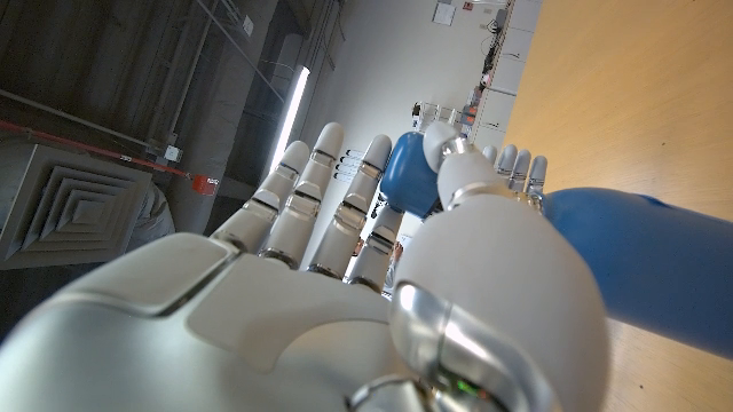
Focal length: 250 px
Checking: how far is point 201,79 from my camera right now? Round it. Estimated at 2.31 metres.
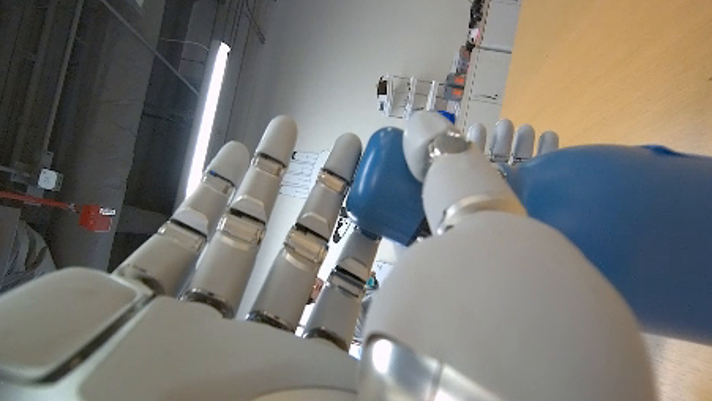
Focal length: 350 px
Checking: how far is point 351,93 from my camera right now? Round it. Estimated at 3.70 metres.
